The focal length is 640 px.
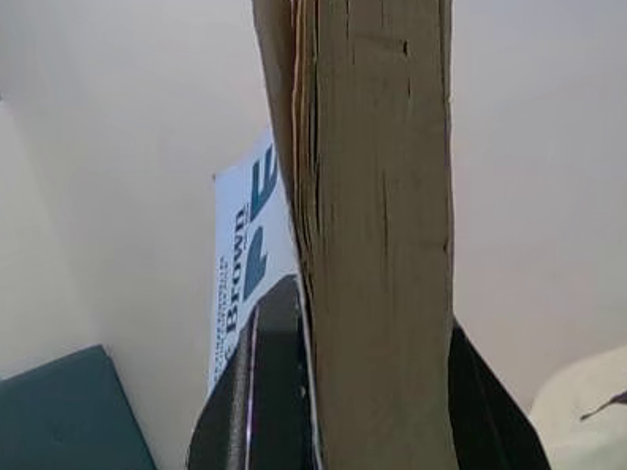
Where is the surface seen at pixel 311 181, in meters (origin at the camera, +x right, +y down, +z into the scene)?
(0.000, -0.006, 0.068)

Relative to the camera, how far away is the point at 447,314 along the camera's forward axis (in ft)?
0.231

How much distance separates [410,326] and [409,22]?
34 mm

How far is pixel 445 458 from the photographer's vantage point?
0.069 meters

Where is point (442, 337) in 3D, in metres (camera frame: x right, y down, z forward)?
(0.014, 0.011, 0.070)

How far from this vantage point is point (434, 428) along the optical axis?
0.227ft

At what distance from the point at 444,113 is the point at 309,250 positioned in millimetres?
22

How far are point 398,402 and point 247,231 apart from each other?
4.87 inches

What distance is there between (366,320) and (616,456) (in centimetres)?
76.3

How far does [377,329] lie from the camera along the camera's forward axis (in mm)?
69

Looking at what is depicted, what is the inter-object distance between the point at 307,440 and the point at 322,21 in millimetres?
46

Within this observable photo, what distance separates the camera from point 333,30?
0.070 metres

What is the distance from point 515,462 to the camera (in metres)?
0.069

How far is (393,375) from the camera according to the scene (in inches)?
2.71

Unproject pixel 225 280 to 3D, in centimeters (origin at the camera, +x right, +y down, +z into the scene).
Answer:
(-2.6, 1.4, 19.3)

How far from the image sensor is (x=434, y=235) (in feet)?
0.229

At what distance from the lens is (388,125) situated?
0.229 ft
